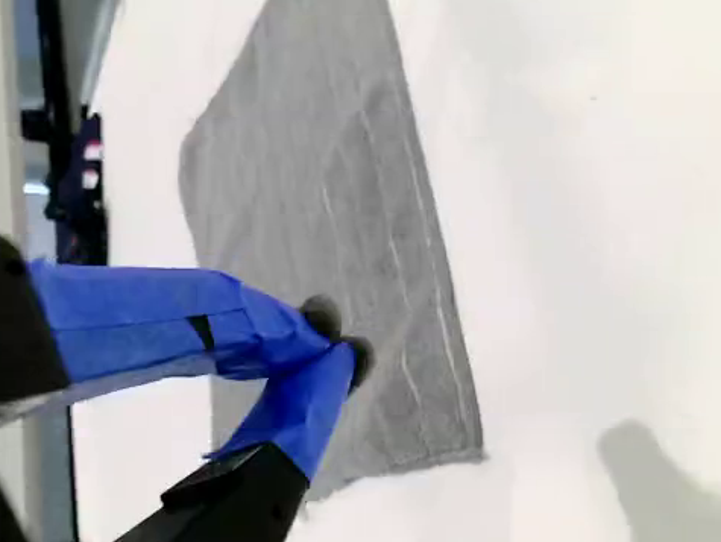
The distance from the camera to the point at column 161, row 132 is 0.575 m.
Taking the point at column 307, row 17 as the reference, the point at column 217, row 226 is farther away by 0.101 m.
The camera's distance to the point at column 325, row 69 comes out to 0.350 m.
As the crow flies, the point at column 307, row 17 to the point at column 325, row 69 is 0.038 m.
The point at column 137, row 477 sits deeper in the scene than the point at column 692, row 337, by 0.368 m.
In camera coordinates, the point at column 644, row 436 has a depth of 0.196 m.
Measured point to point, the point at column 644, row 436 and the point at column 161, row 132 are 0.479 m apart.
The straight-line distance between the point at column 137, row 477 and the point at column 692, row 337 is 0.477 m.
